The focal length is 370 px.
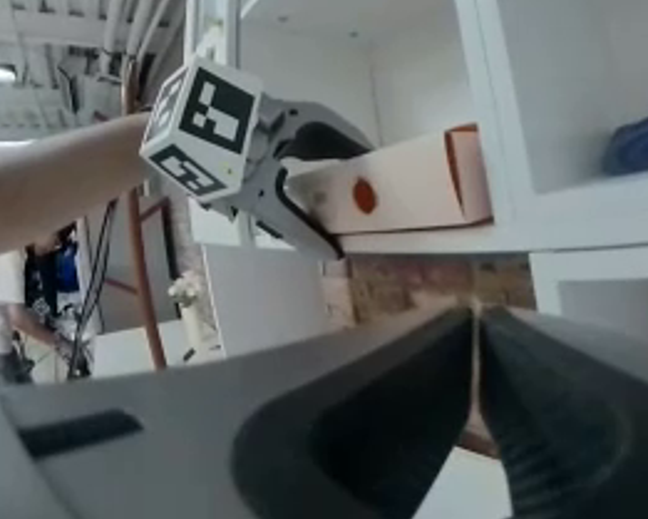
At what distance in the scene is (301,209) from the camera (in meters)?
0.345

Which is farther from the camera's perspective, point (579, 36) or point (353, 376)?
point (579, 36)

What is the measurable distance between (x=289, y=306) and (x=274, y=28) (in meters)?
0.558

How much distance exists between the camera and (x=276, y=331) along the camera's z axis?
852 millimetres

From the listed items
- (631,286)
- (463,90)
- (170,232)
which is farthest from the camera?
(170,232)

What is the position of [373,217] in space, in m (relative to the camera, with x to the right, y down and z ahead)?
(0.036, -0.031, 0.287)

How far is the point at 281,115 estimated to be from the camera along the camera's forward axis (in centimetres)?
31.7

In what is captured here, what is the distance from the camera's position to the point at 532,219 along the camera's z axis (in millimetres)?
181

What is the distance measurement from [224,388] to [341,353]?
0.084 ft

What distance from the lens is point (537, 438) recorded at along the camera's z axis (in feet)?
0.281

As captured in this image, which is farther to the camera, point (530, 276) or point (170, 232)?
point (170, 232)

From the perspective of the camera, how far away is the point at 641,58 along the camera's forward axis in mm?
246

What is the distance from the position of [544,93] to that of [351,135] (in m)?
0.208

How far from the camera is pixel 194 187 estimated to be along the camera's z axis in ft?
1.026

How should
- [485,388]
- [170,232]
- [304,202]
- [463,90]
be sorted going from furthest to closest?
[170,232] > [463,90] > [304,202] > [485,388]

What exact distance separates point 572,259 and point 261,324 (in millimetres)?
721

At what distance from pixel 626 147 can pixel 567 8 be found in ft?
0.535

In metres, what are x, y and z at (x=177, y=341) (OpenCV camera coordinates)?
(-0.767, 0.443, 2.146)

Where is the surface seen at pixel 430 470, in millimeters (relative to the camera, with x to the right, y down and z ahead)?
(25, 60, 104)

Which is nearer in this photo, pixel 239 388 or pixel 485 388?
pixel 239 388

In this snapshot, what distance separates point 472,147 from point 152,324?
993mm

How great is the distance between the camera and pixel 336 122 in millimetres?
351

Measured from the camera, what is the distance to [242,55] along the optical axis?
19.76 inches
